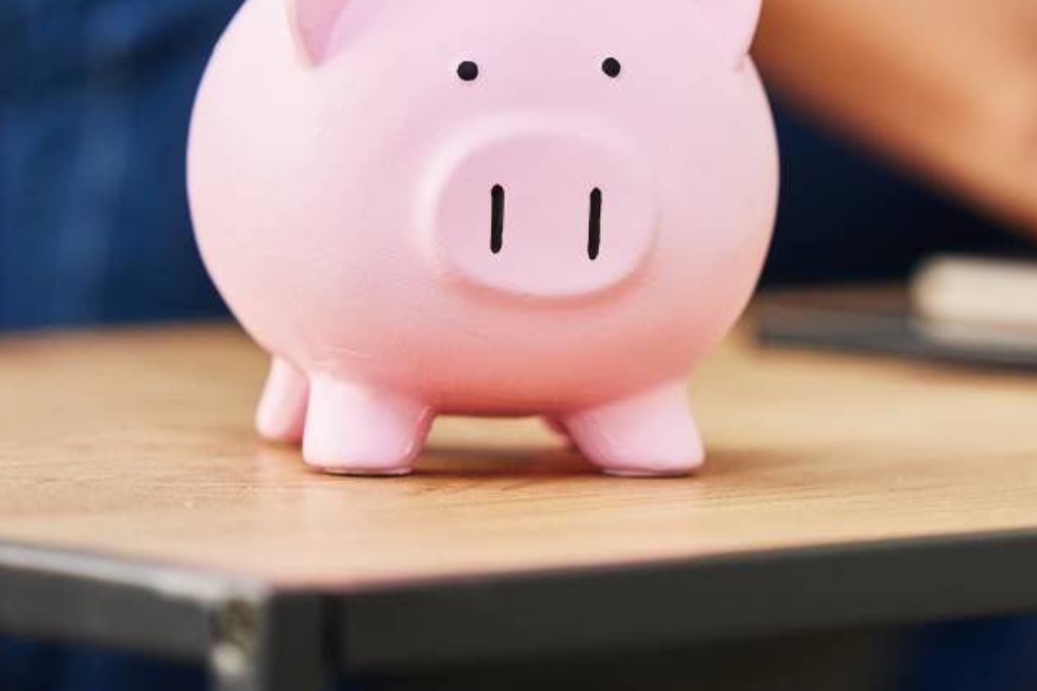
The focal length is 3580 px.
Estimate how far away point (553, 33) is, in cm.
75.3
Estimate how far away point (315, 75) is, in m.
0.75
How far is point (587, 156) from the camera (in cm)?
74.9
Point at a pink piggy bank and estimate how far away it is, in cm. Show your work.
Location: (487, 182)
Edge pixels: (212, 276), (759, 81)
Size in the image = sqrt((759 - 212)**2 + (276 - 81)**2) = 581 px
Physical size ~ 12.3 cm
Distance from the camera = focal length * physical size / size in the image = 3580 * 12.3 / 581 = 75.8 cm
